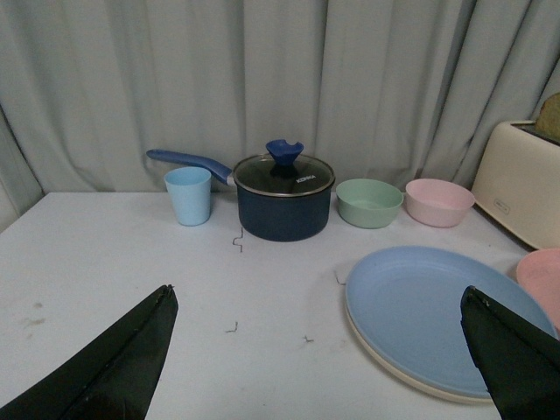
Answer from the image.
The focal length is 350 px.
wrist-cam vertical offset from the tool axis to the round matte light blue plate at (405, 290) (centimeters; count down as positive): 24.5
the round matte light blue plate at (405, 290) side relative to gripper (left/right): right
camera range to the round matte light blue plate at (405, 290) (centimeters): 45.7
